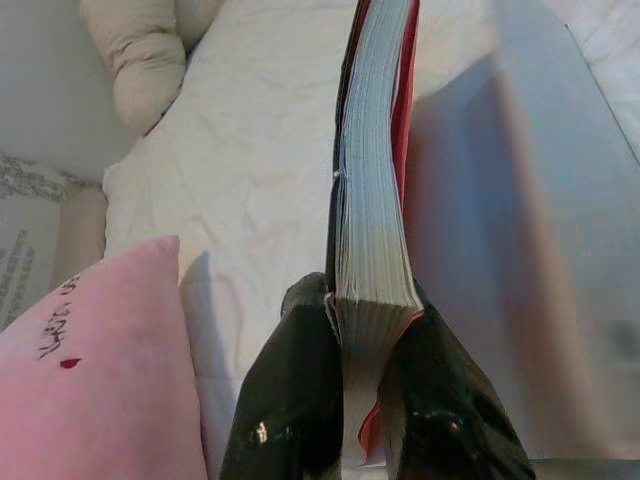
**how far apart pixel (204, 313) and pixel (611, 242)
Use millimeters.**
Roughly 285 millimeters in a straight line.

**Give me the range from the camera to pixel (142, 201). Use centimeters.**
Close to 67.0 centimeters.

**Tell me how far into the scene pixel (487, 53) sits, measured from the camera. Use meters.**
About 0.226 meters from the camera.

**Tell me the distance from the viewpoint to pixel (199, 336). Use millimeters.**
It's 324 millimeters away.

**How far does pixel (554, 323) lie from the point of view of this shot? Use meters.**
It's about 0.144 meters away.

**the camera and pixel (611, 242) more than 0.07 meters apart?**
Yes

